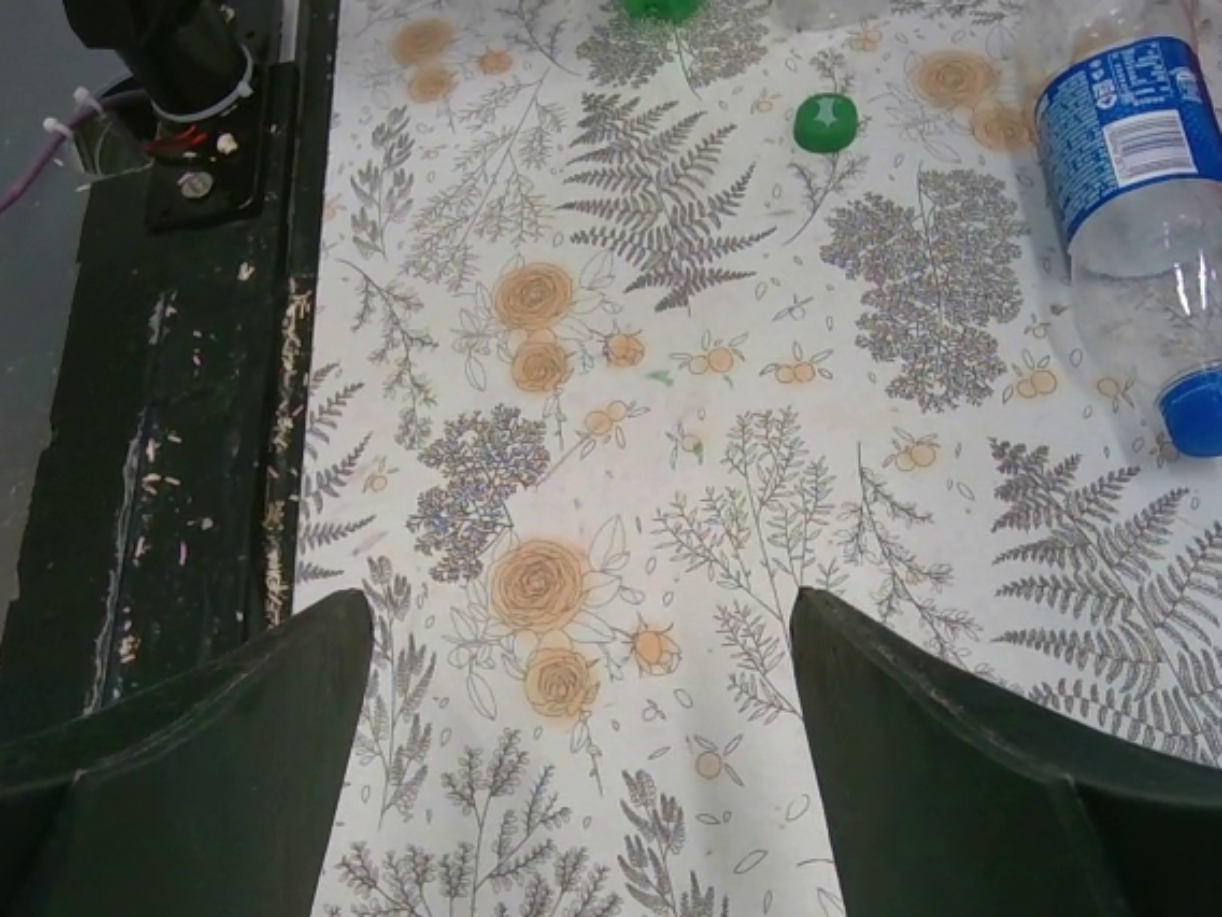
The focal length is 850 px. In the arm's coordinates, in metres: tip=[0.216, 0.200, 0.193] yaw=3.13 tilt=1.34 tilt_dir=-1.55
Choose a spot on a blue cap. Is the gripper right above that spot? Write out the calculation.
Blue cap: pixel (1216, 412)
Spot straight below the gripper: (663, 772)
Error right in the image: about 0.195 m
Error up in the image: about 0.103 m
Image right, in the arm's axes = (cos(yaw), sin(yaw)) = (cos(3.13), sin(3.13)) = (-1.000, 0.012)
Image up, in the arm's axes = (-sin(yaw), cos(yaw)) = (-0.012, -1.000)
Move = error right * image right + error up * image up = 0.195 * (-1.000, 0.012) + 0.103 * (-0.012, -1.000) = (-0.196, -0.101) m
Target = tip + move = (0.216, 0.200) + (-0.196, -0.101) = (0.020, 0.099) m
Distance to move = sqrt((-0.196)^2 + (-0.101)^2) = 0.220 m
Lined up (within 0.02 m)? 0.220 >= 0.02, so no
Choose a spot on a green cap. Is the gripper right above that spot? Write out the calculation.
Green cap: pixel (829, 117)
Spot straight below the gripper: (663, 772)
Error right in the image: about 0.095 m
Error up in the image: about 0.298 m
Image right, in the arm's axes = (cos(yaw), sin(yaw)) = (cos(3.13), sin(3.13)) = (-1.000, 0.012)
Image up, in the arm's axes = (-sin(yaw), cos(yaw)) = (-0.012, -1.000)
Move = error right * image right + error up * image up = 0.095 * (-1.000, 0.012) + 0.298 * (-0.012, -1.000) = (-0.099, -0.297) m
Target = tip + move = (0.216, 0.200) + (-0.099, -0.297) = (0.117, -0.097) m
Distance to move = sqrt((-0.099)^2 + (-0.297)^2) = 0.313 m
Lined up (within 0.02 m)? 0.313 >= 0.02, so no
